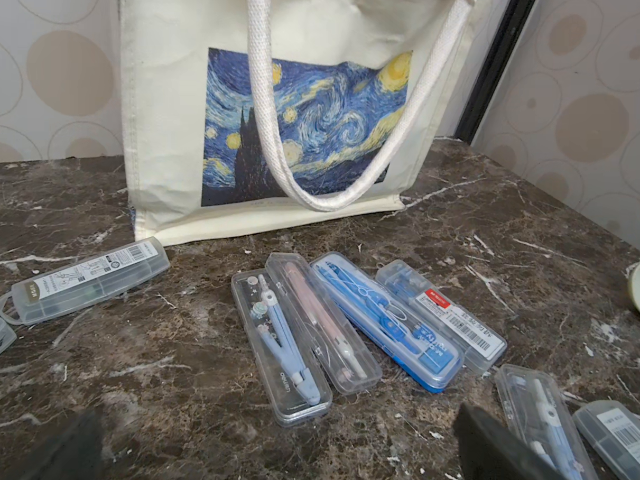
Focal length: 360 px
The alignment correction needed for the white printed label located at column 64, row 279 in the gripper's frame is 19 centimetres to the left and 9 centimetres down.
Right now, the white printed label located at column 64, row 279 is 29 centimetres from the gripper tips.
